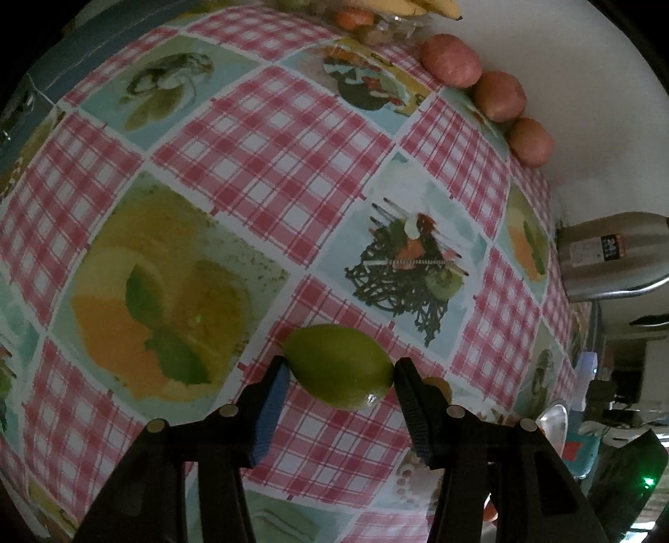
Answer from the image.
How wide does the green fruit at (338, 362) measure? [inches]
1.4
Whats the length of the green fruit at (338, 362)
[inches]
2.0
